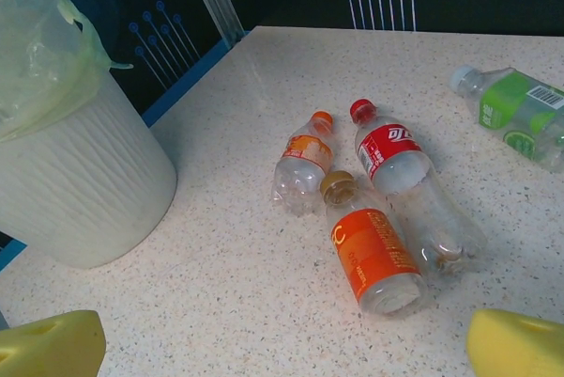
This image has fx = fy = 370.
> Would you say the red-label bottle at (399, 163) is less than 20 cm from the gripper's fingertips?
No.
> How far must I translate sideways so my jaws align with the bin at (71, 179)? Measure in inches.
9.1 in left.
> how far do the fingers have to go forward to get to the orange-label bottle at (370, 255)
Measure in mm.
183 mm.
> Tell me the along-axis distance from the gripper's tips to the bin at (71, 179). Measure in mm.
297 mm.
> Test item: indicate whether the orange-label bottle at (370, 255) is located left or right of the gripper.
Right.
